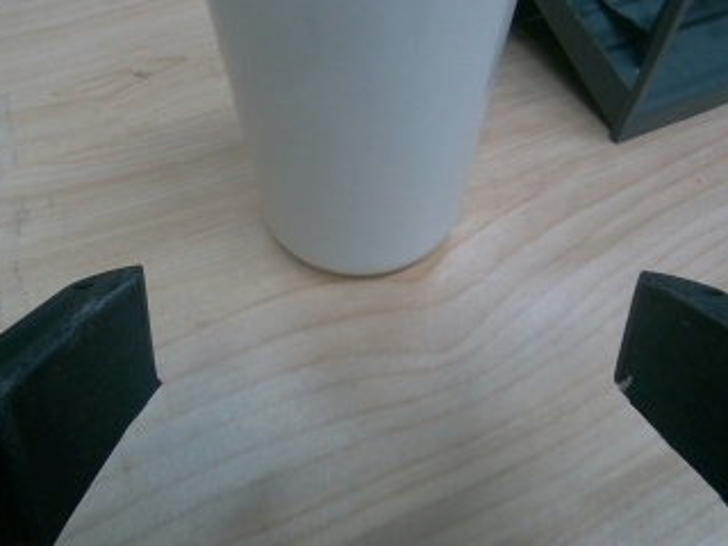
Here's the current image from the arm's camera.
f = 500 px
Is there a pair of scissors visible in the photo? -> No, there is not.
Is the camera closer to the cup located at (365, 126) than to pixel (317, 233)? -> Yes
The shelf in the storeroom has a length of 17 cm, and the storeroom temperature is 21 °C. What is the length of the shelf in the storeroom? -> 17 cm
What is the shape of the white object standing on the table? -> It is round and tapers towards its base.
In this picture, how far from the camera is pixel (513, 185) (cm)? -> 18.6
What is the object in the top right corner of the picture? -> Part of a dark, open-framed object
